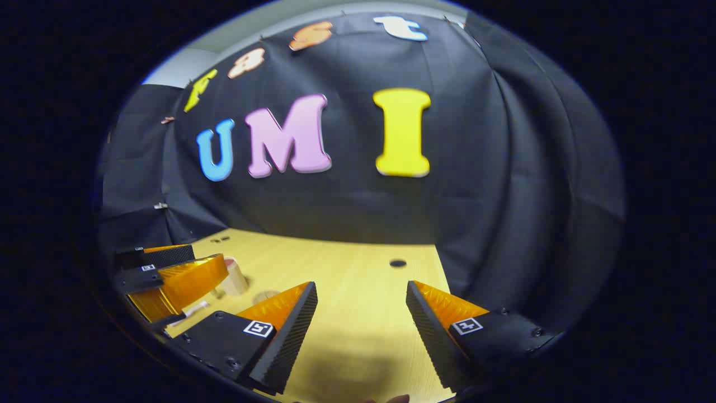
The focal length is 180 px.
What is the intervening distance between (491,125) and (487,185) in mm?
225

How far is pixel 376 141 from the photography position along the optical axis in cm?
51.6

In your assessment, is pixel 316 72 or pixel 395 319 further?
pixel 316 72

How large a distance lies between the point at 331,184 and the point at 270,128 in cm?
35.5

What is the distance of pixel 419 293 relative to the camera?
0.113 m

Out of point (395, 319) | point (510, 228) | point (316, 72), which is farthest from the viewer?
point (316, 72)

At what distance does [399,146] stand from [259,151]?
0.528 meters

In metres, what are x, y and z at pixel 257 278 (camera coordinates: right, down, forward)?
(-0.297, 0.241, 0.427)

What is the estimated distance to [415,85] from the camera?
0.417m

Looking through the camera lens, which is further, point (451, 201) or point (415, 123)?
point (451, 201)

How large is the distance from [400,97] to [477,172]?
0.357 metres

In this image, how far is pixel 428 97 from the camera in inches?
16.59

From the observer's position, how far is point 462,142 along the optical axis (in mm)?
447

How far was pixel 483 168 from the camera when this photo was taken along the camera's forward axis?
0.452 meters

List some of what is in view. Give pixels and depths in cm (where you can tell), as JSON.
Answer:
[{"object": "cup", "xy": [234, 279], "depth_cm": 33.4}, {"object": "coaster", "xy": [265, 295]}]

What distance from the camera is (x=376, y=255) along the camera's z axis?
0.570 meters

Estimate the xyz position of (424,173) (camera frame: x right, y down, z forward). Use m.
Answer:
(0.201, -0.114, 0.510)

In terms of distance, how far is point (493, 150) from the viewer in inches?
16.61
